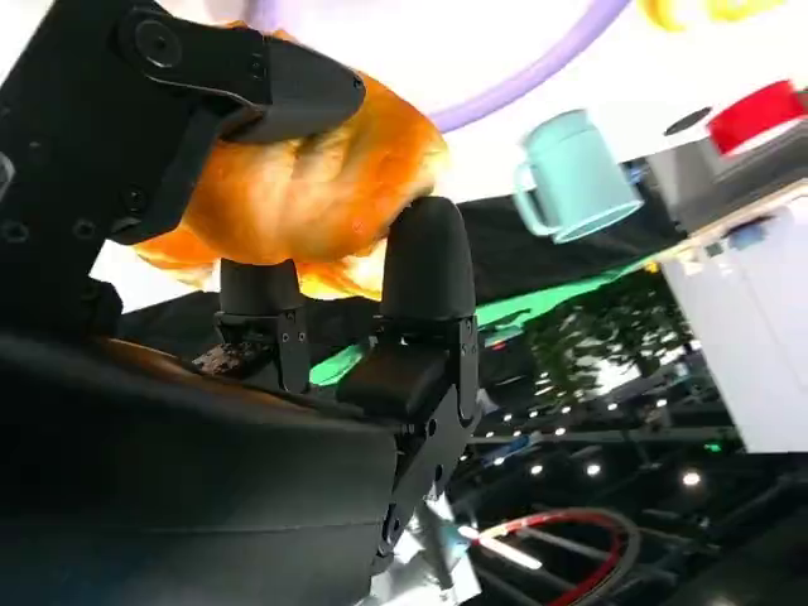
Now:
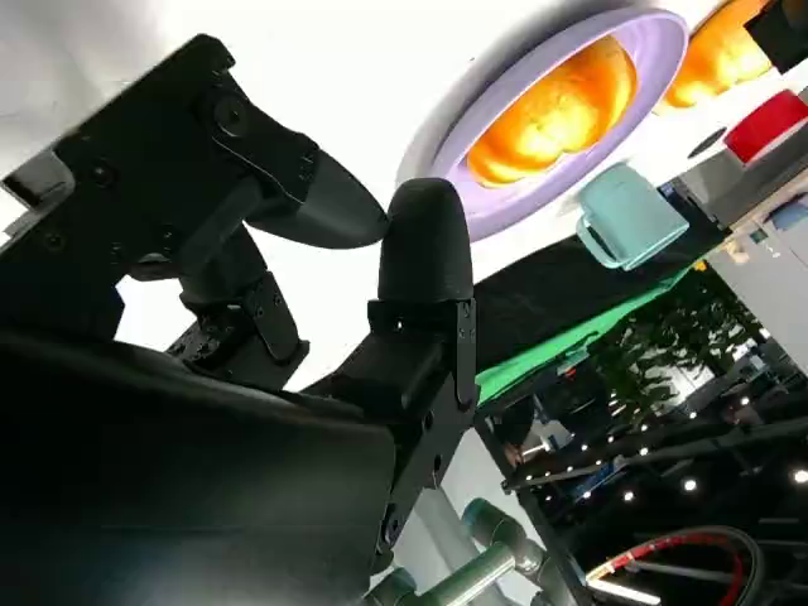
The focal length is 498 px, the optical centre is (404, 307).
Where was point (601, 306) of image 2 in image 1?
[539, 283]
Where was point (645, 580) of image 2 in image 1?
[531, 546]
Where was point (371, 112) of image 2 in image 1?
out of view
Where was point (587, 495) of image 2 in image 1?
[499, 461]
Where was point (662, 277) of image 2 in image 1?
[608, 267]
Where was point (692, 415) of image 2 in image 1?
[611, 407]
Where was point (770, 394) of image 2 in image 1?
[685, 401]
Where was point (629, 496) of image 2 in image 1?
[536, 469]
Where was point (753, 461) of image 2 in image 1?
[654, 457]
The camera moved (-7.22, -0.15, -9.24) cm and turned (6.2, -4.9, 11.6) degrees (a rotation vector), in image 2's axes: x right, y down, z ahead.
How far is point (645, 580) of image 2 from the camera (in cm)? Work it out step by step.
Same point in image 1: (531, 546)
Lens distortion: small
Without the rotation = (531, 546) rotated by (-6.2, 4.9, -11.6) degrees = (642, 586)
Shift in y = 586 - 580 = 6 px, too small to triangulate
Depth ~ 444.5 cm
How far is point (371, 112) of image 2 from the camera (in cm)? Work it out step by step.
Same point in image 1: out of view, so can't triangulate
Depth ~ 22.9 cm
